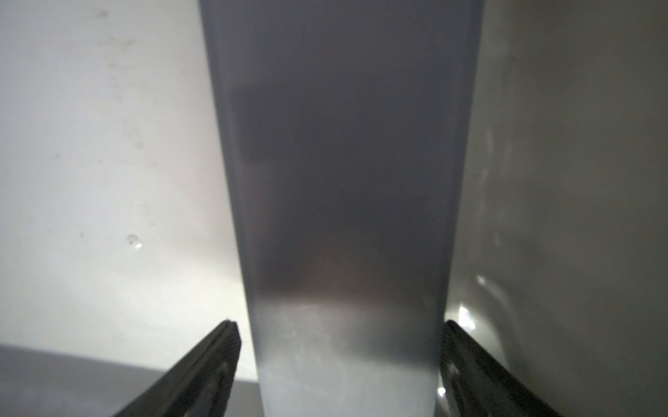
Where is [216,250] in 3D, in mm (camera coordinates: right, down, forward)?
(-53, 20, 105)

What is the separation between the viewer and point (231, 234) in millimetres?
102

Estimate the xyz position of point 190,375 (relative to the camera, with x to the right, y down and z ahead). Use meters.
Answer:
(-0.042, 0.047, 0.068)

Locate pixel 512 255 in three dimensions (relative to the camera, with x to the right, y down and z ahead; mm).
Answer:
(71, 20, 94)

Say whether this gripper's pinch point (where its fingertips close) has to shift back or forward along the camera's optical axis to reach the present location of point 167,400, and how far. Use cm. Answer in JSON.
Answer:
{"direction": "back", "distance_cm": 3.6}

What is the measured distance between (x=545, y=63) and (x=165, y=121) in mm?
133

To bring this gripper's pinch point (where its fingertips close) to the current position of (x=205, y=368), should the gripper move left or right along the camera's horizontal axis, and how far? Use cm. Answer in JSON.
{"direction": "left", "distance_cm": 4.2}

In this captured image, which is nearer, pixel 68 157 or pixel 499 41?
pixel 499 41

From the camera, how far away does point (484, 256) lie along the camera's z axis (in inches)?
3.75

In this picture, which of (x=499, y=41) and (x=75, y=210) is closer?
(x=499, y=41)

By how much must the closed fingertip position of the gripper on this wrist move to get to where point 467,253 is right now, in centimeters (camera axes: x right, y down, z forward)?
(5.3, -3.2, 0.0)

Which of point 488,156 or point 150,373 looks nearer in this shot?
point 488,156

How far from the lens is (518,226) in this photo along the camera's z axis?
0.090 metres

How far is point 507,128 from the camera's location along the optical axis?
0.081 meters

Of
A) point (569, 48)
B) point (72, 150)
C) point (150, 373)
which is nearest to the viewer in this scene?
point (569, 48)

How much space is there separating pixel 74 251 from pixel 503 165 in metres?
0.189

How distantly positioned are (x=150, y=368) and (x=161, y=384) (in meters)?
0.098

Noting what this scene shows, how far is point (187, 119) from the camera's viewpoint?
8.8 cm

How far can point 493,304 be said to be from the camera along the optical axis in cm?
10.1

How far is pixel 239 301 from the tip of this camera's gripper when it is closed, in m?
0.050

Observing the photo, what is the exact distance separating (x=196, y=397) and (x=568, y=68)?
151 mm

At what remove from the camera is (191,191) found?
0.097m

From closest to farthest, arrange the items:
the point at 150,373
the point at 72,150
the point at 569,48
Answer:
the point at 569,48 < the point at 72,150 < the point at 150,373

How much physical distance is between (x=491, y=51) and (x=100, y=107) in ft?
0.461

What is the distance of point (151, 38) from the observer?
0.080 meters

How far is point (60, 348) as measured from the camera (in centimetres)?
13.3

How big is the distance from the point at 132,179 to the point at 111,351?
10.0cm
